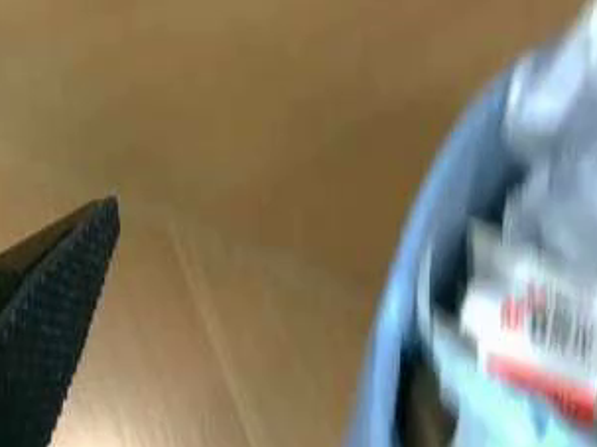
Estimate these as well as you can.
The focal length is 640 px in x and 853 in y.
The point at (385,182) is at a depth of 48.1 cm.
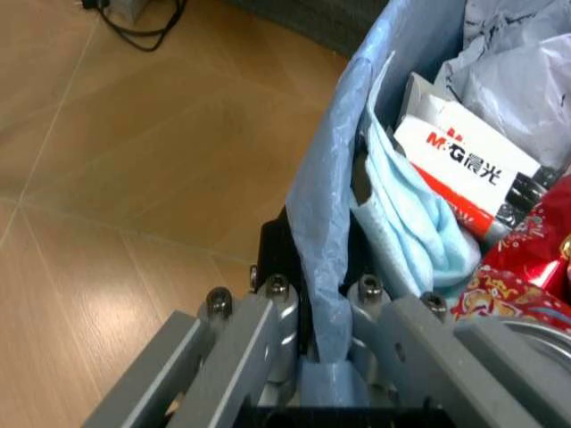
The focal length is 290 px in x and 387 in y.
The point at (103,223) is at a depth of 63.6 cm.
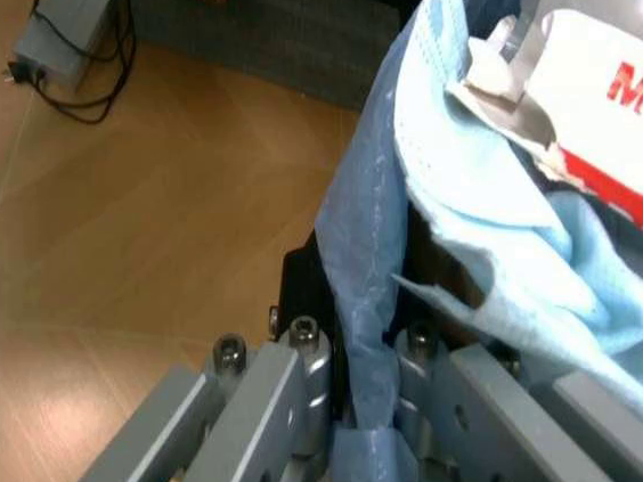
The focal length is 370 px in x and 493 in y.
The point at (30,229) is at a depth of 78.2 cm.
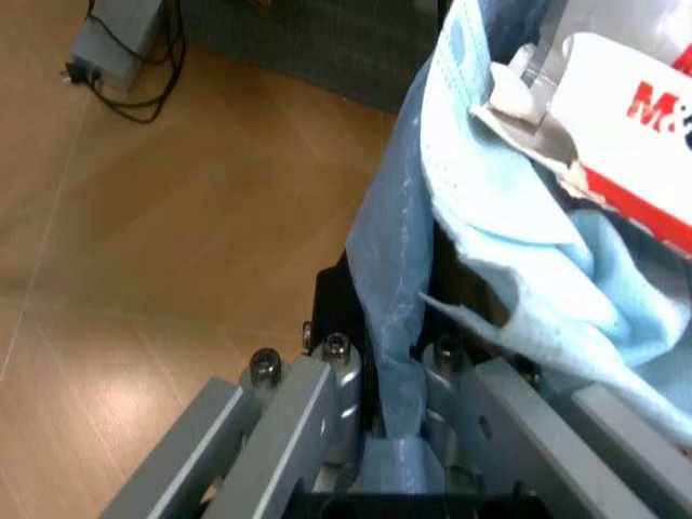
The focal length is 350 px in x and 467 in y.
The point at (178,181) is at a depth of 89.2 cm.
